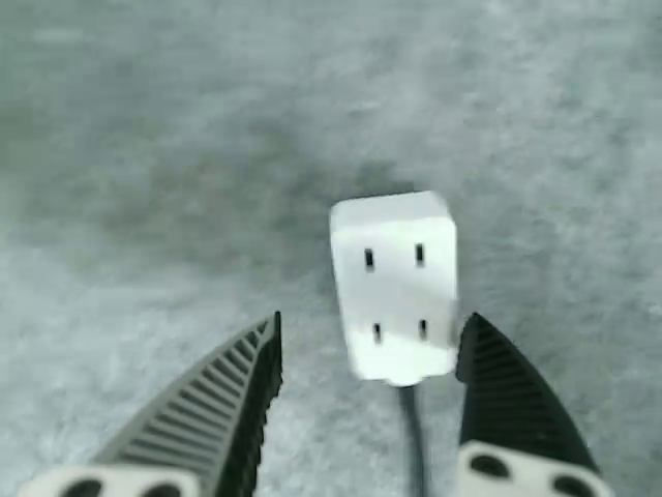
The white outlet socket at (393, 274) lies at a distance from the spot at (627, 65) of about 8.2 cm.
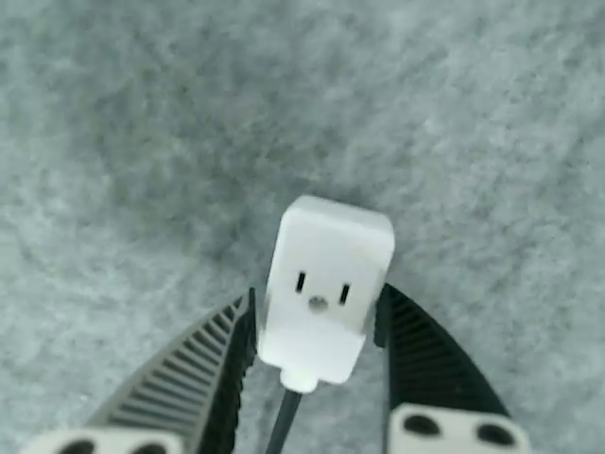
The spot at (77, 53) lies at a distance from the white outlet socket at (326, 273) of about 8.4 cm.
